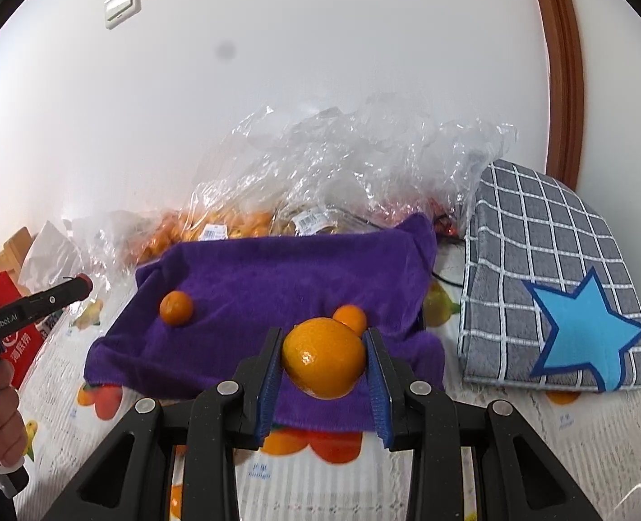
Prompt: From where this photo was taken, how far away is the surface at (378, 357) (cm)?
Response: about 9.3 centimeters

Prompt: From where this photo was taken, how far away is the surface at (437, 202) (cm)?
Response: about 30.9 centimeters

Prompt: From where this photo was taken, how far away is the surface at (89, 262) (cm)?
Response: about 35.5 centimeters

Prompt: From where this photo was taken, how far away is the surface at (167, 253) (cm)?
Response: about 35.9 centimeters

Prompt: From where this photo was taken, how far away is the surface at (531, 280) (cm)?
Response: about 23.1 centimeters

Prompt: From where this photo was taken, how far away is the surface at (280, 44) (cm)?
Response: about 34.3 centimeters

